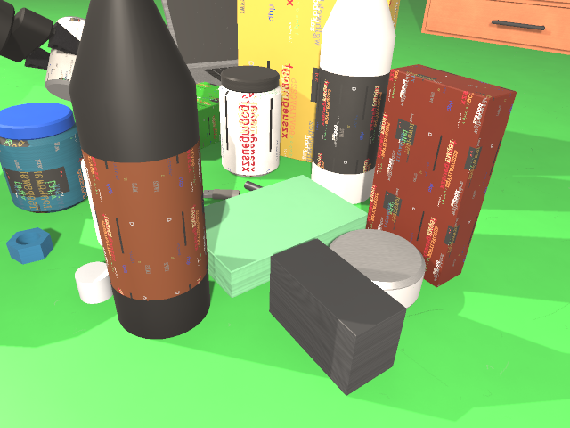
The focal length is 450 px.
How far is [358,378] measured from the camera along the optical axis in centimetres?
31.0

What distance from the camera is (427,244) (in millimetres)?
406

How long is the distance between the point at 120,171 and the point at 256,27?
369 mm

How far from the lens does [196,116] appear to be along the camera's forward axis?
293 mm

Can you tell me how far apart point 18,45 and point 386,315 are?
64.5cm

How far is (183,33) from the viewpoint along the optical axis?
0.989 metres

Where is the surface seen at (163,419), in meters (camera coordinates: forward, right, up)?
(0.292, -0.079, -0.133)

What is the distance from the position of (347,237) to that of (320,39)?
0.265 meters

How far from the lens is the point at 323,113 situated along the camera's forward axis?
1.620ft

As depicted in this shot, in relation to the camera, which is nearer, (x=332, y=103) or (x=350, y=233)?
(x=350, y=233)

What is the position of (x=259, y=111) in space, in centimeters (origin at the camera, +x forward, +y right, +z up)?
(53.7, -3.0, 12.1)

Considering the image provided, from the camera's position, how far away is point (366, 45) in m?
0.441

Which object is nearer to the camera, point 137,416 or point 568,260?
point 137,416

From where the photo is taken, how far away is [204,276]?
354mm

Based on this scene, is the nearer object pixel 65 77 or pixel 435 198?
pixel 435 198

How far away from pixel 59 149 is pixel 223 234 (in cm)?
20.1

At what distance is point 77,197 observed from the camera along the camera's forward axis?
1.648 feet
